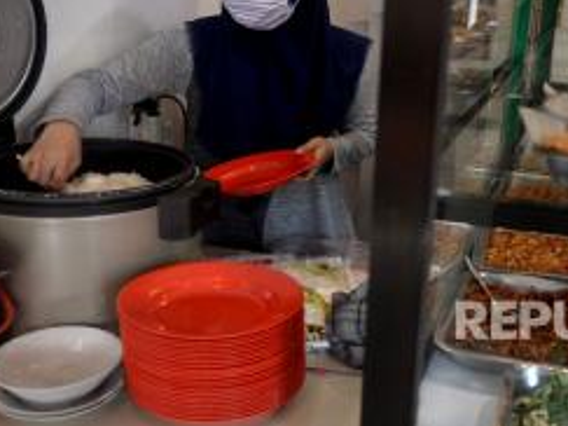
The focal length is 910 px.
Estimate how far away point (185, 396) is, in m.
1.110
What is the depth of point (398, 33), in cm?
87.4
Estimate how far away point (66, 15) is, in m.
1.751
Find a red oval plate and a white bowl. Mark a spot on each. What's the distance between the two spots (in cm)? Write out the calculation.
Red oval plate: pixel (209, 300), depth ≈ 122.8 cm
White bowl: pixel (54, 363), depth ≈ 119.2 cm
Offset across the image ≈ 20.9 cm
Depth offset = 122.8 - 119.2 = 3.6 cm
Total distance = sqrt(offset across the image^2 + depth offset^2) = sqrt(20.9^2 + 3.6^2) = 21.2 cm
